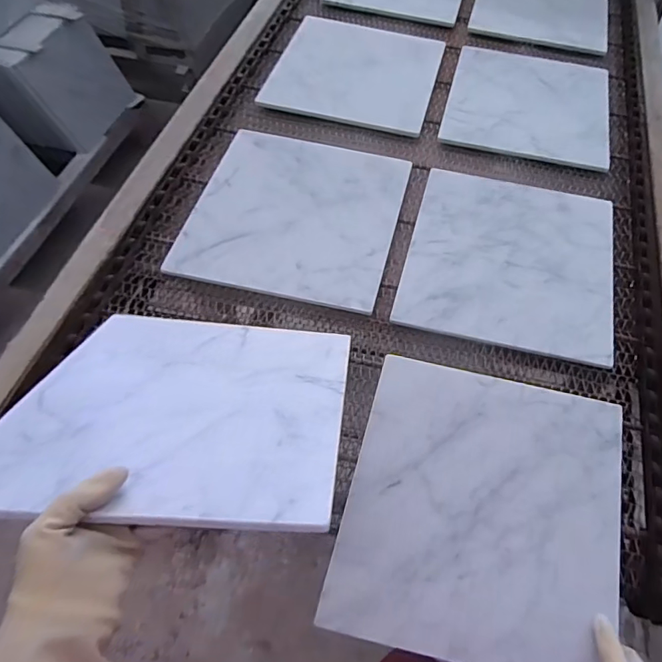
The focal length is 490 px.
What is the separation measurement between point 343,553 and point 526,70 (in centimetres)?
90.5

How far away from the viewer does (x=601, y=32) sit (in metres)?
0.926

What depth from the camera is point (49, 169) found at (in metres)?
1.599

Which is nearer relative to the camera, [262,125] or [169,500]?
[169,500]

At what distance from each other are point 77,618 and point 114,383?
228mm

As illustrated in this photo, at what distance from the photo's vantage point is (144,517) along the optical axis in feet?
1.340

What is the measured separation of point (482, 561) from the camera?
512mm

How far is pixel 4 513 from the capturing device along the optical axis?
0.414 meters

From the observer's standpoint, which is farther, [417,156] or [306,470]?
[417,156]

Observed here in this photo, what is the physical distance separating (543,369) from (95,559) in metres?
0.514

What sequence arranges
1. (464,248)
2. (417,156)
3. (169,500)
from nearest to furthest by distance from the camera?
(169,500)
(464,248)
(417,156)

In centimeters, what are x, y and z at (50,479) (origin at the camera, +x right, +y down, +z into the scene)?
(-21.6, 11.7, 44.0)

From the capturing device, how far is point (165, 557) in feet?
4.015

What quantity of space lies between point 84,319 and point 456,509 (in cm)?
53.0

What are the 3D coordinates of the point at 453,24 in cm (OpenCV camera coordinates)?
(27.1, -67.0, 99.5)

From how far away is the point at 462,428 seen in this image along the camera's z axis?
0.570 m

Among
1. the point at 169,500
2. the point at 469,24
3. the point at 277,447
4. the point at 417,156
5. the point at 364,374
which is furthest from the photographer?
the point at 469,24

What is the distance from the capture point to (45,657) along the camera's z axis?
35.7cm

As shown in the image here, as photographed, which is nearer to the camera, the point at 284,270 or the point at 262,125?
the point at 284,270

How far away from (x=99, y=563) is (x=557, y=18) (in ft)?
3.962

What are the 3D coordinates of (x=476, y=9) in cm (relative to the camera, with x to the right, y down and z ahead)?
(32.9, -71.8, 100.8)

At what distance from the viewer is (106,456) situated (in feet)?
1.521

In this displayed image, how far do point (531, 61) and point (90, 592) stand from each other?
1.048 metres
